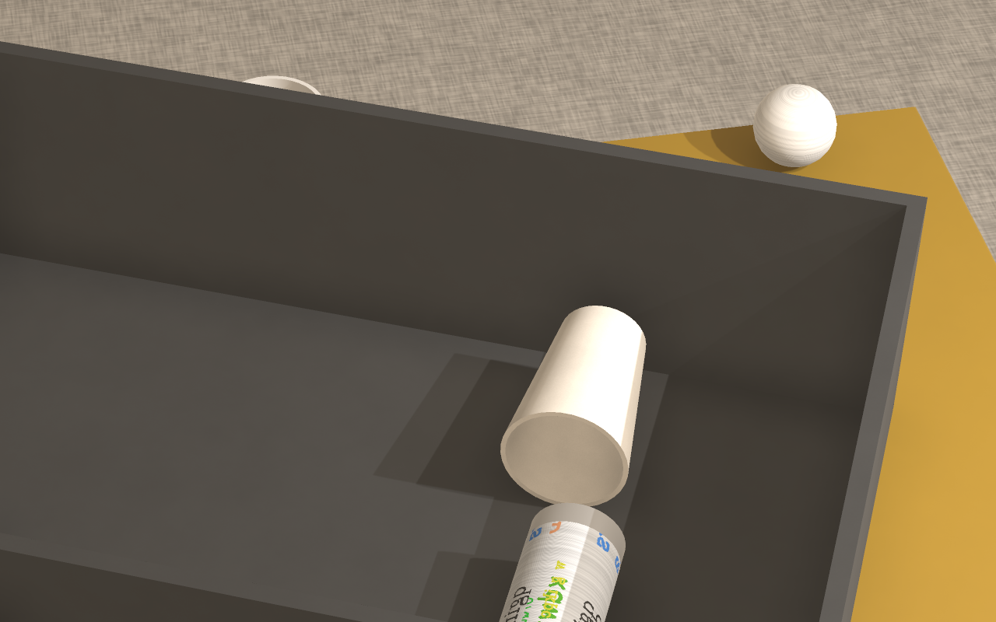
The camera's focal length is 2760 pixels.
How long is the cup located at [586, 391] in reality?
approx. 12 centimeters

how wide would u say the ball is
approx. 6 centimeters

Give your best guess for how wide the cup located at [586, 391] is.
approx. 7 centimeters

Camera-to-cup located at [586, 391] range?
approx. 161 centimeters

